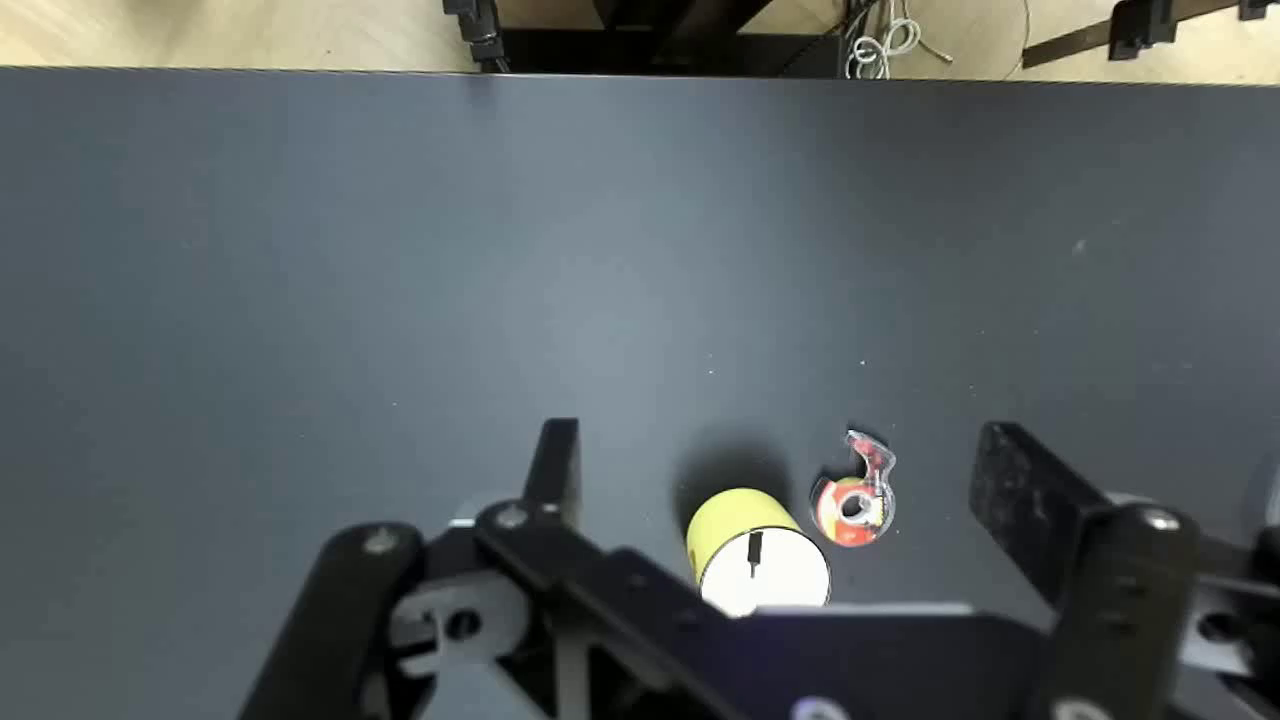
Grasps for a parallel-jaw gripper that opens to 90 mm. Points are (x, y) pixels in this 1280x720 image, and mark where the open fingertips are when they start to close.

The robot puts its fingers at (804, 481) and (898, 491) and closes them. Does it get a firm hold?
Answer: No

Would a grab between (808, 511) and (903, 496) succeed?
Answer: No

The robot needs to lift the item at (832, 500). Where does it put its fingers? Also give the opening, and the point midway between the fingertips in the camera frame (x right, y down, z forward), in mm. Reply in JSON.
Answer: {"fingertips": [[839, 457], [874, 545]], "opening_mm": 86, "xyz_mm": [176, 114, 603]}

